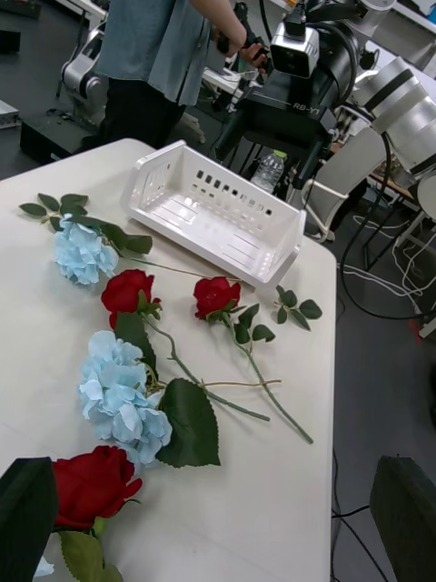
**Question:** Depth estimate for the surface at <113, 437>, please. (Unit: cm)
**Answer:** 41.2 centimetres

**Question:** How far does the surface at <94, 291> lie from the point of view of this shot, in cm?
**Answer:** 56.8 centimetres

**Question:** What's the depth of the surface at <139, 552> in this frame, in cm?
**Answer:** 34.4 centimetres

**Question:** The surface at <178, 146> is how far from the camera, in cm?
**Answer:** 85.1 centimetres

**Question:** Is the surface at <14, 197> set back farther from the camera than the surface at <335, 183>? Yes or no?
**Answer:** no

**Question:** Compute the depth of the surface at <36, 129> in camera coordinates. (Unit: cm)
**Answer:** 209.7 centimetres

